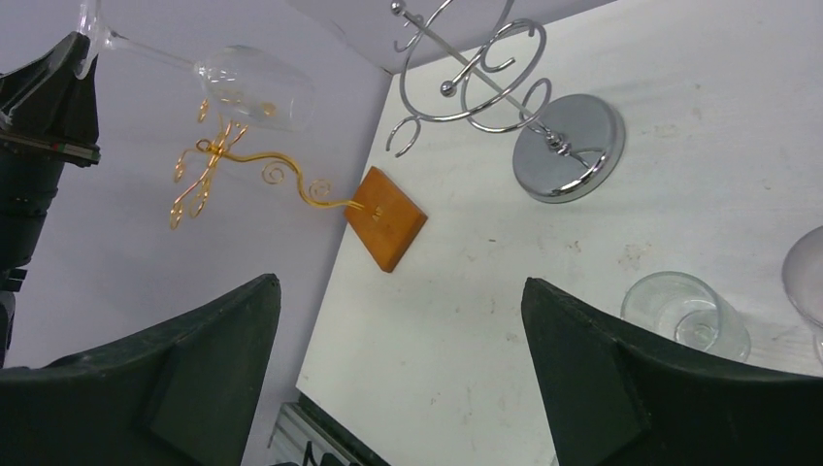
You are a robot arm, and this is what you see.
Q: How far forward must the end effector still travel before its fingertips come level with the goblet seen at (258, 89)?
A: approx. 258 millimeters
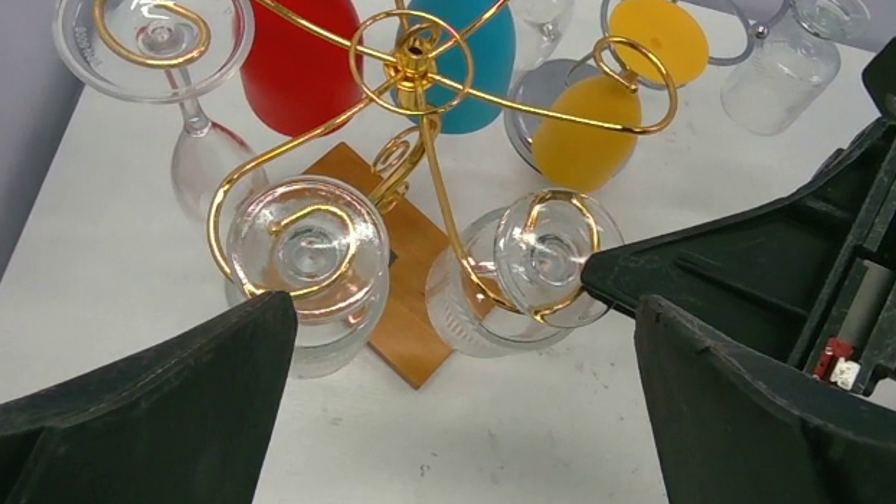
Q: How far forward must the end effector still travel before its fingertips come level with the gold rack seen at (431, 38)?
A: approx. 161 millimeters
